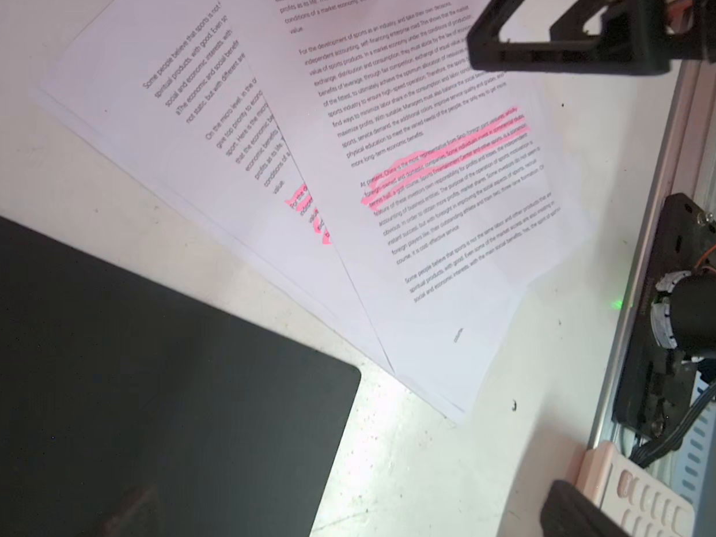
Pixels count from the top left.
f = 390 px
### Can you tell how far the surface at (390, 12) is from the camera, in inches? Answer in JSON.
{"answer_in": 10.7}

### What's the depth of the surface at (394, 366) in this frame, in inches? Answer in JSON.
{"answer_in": 9.5}

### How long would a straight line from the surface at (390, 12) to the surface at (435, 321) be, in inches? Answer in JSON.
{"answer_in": 7.8}

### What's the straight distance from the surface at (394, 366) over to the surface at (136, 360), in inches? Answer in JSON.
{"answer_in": 5.7}

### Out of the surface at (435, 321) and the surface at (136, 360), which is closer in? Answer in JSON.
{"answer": "surface at (136, 360)"}

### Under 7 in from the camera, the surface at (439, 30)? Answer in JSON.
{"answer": false}

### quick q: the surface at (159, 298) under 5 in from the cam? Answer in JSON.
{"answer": false}

